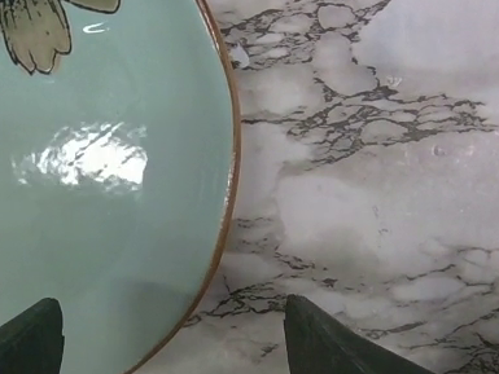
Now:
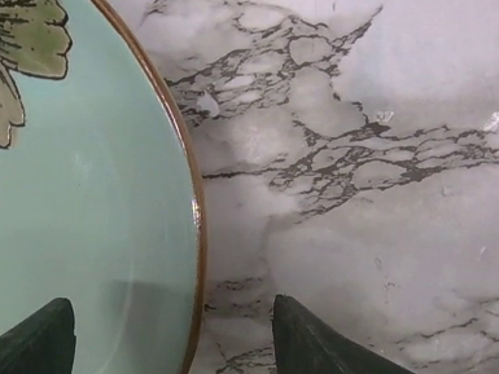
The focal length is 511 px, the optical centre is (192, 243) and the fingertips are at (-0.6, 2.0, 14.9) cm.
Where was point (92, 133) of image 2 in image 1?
[134, 68]
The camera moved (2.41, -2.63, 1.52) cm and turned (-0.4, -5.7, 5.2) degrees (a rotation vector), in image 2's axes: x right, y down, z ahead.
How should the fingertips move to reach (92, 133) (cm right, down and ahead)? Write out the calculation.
Match in image 1: (134, 68)
Lens distortion: small
Without the rotation = (134, 68) rotated by (0.4, 5.7, -5.2) degrees = (169, 69)
Disparity in x = 169 - 92 = 77 px
Pixels from centre = 169 - 192 = -23 px
Depth = (focal length · move right - pixels from centre · move ahead) / disparity = (511 · 2.41 - (-23) · 1.52) / 77 = (1231.51 - (-34.96)) / 77 = 1266.47 / 77 = 16.4 cm
Right of the camera = (x - centre x) · depth / focal length = (92 - 192) · 16.4 / 511 = -3.2 cm
Down from the camera = (y - centre y) · depth / focal length = (133 - 243) · 16.4 / 511 = -3.5 cm
From the fingertips = (right, down, depth) - fingertips = (-3.2, -3.5, 16.4) - (-0.6, 2.0, 14.9) = (-2.6, -5.5, 1.5) cm
Between the fingers? no
